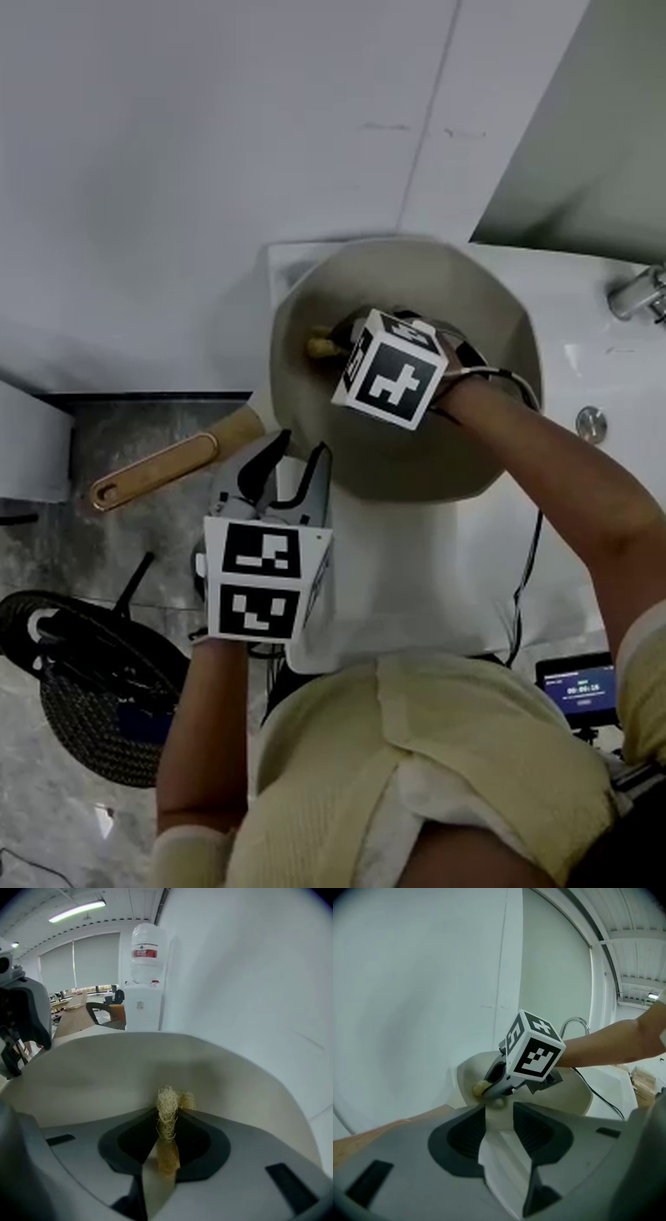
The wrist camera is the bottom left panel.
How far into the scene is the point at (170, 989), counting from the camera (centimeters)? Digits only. 58.8
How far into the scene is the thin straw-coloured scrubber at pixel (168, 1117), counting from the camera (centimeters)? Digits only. 8.9
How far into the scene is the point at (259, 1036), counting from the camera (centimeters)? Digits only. 11.7
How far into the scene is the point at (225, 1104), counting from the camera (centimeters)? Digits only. 10.9
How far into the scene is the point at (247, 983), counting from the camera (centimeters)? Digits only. 12.2
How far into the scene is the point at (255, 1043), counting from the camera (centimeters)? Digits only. 12.4
